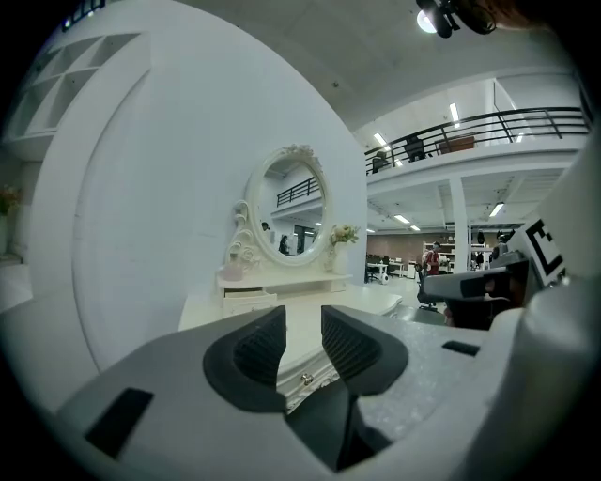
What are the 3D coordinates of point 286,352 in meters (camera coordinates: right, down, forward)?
(-0.034, 0.258, 0.266)

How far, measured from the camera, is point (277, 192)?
72.5cm

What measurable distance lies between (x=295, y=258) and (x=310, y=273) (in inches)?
5.60

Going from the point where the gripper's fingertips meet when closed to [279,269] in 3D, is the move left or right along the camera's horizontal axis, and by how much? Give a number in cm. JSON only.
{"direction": "left", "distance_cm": 12.0}

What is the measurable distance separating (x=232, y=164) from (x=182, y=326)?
65.4 centimetres

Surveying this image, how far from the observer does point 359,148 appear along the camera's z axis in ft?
4.073

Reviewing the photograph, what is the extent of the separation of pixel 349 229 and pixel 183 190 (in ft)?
2.845

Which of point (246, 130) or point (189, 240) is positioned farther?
point (246, 130)

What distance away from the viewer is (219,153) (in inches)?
21.27

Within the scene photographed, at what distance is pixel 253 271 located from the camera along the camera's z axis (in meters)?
0.612

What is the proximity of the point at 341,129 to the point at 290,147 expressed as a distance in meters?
0.760

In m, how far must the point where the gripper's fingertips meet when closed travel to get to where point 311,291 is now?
0.684

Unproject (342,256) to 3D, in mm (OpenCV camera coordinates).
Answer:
(246, 115, 840)

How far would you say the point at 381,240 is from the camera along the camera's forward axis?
5.566 m

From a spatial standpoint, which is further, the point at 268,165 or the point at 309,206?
the point at 309,206

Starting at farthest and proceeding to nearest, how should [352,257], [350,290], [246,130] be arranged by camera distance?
[352,257]
[350,290]
[246,130]

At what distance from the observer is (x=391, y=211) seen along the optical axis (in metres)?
4.180

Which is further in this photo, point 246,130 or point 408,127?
point 408,127

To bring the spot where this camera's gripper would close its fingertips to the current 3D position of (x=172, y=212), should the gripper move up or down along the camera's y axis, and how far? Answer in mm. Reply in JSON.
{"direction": "up", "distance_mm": 155}

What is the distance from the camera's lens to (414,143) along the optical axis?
2.330 metres

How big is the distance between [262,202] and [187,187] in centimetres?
34.4

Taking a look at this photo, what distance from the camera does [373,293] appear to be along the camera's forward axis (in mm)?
741

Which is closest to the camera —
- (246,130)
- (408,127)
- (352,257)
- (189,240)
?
(189,240)

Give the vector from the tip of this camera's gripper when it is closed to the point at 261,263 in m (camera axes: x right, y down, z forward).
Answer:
(-0.195, 0.064, 0.527)

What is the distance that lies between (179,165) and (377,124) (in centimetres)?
510.1

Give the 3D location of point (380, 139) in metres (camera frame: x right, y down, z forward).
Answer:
(2.633, -3.304, 3.811)

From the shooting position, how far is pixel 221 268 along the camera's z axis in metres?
0.543
